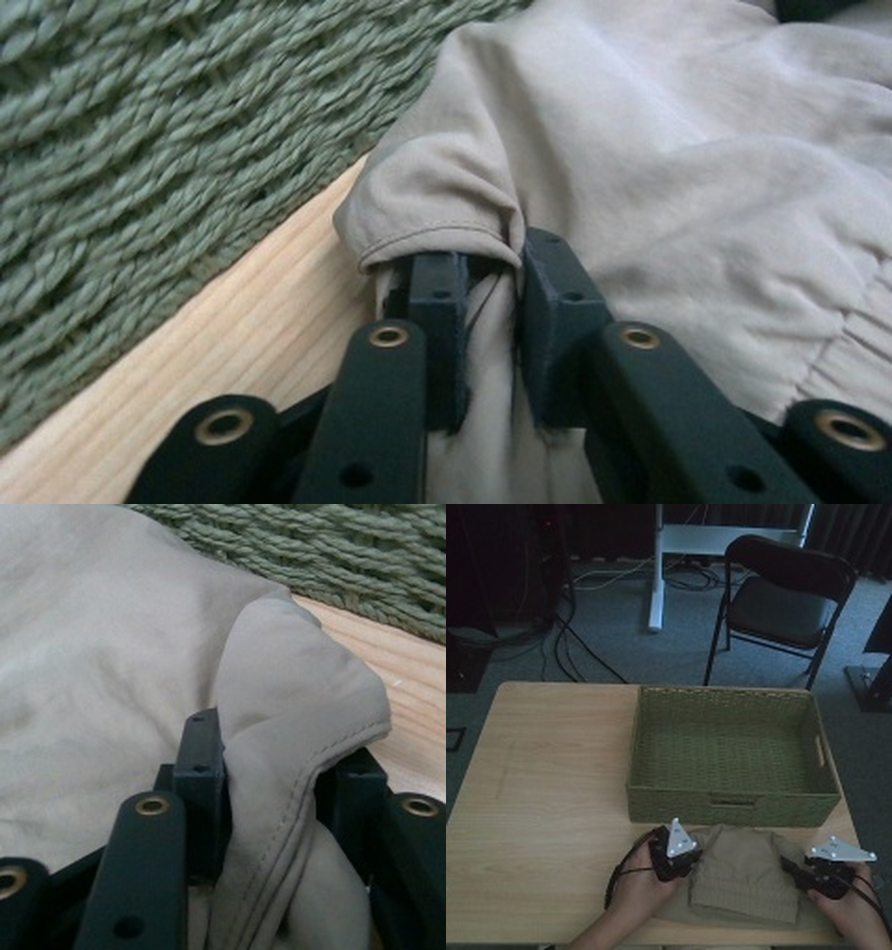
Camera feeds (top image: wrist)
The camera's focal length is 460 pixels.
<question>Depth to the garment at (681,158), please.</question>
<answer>about 117 mm</answer>
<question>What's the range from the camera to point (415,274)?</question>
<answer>about 89 mm</answer>
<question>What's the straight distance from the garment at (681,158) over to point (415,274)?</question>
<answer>about 78 mm</answer>
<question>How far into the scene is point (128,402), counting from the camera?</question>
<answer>about 102 mm</answer>
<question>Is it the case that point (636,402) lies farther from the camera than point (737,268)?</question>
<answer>no</answer>
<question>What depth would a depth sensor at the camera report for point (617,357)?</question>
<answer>about 68 mm</answer>
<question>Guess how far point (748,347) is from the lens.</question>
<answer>about 93 mm</answer>
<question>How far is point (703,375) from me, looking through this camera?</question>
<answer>about 64 mm</answer>
